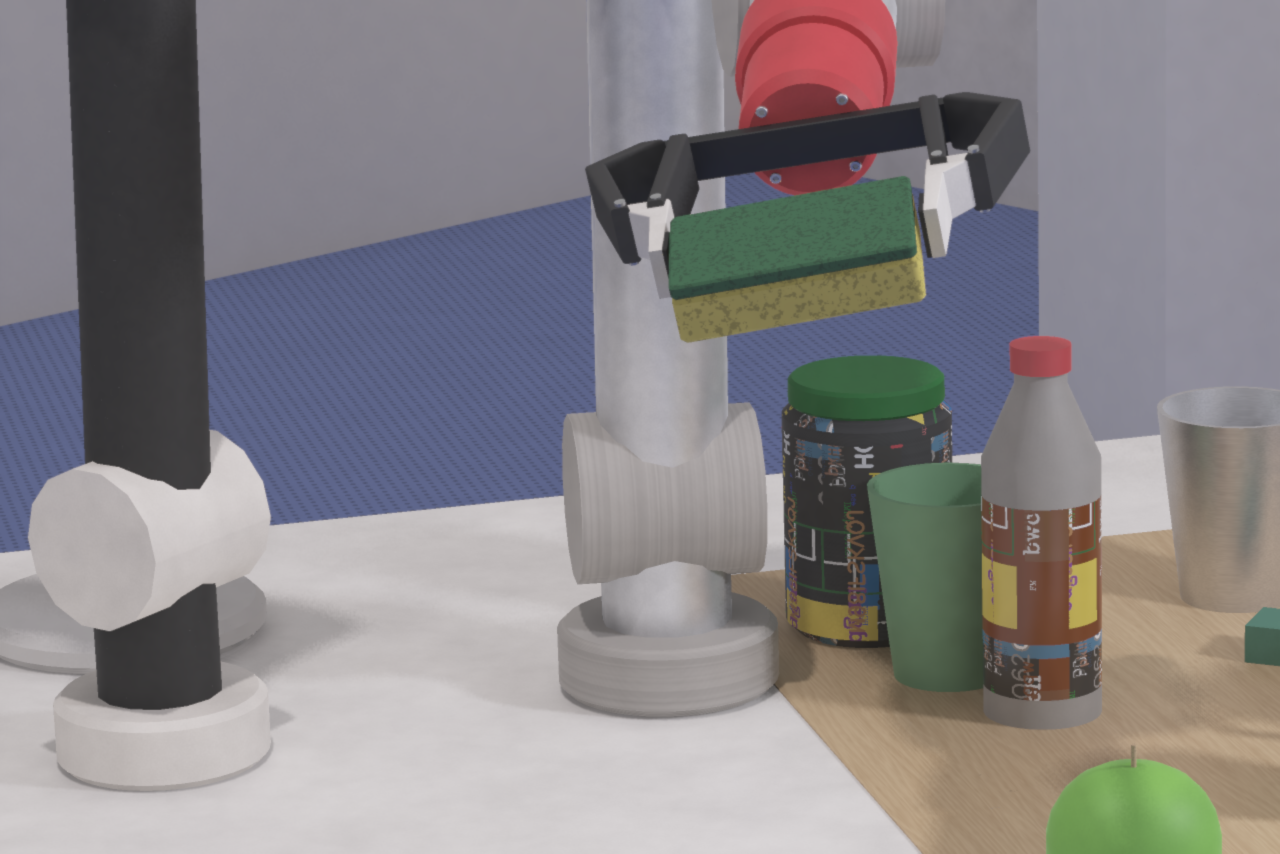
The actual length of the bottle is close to 0.19 m.
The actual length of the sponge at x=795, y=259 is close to 0.10 m.
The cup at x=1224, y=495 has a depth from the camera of 2.31 m.
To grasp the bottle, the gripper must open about 0.06 m.
